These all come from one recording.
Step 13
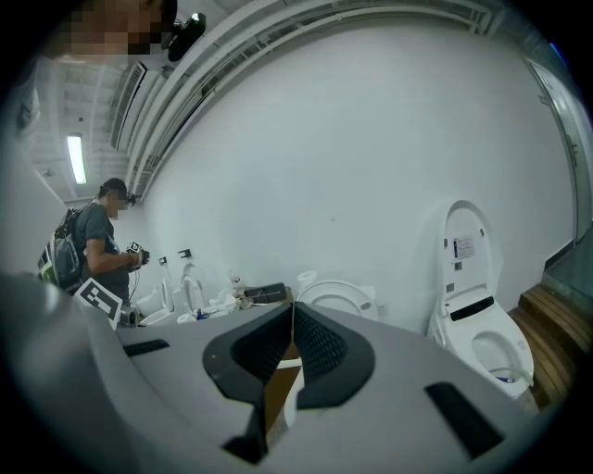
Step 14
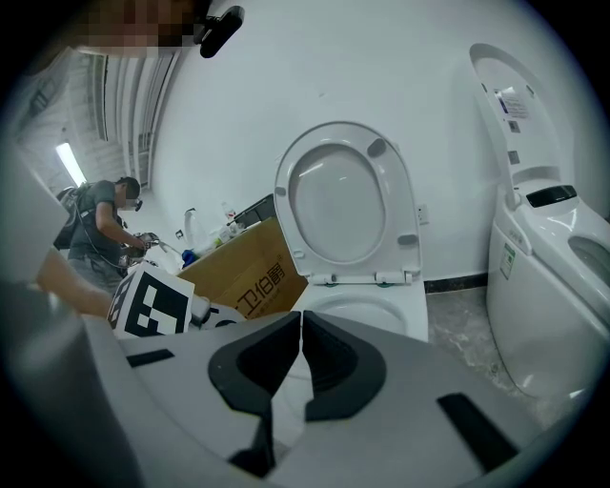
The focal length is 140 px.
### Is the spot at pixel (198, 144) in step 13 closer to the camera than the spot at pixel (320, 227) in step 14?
No.

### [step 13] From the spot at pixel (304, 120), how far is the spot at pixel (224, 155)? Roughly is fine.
Roughly 29 inches.

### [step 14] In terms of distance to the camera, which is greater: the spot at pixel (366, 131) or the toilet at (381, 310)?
The toilet at (381, 310).

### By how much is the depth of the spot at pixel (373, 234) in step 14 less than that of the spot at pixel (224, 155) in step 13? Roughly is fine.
28 inches.

